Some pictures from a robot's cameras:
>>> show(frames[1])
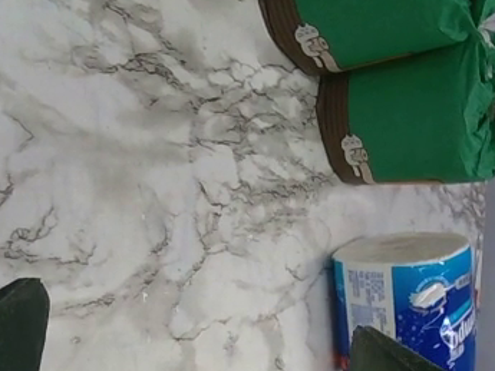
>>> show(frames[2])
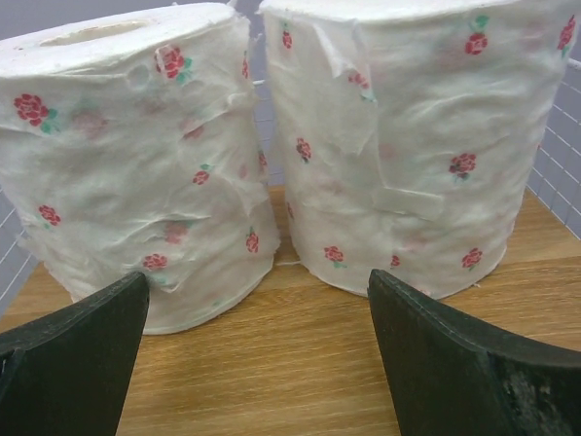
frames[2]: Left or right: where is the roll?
left
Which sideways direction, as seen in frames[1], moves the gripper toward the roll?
right
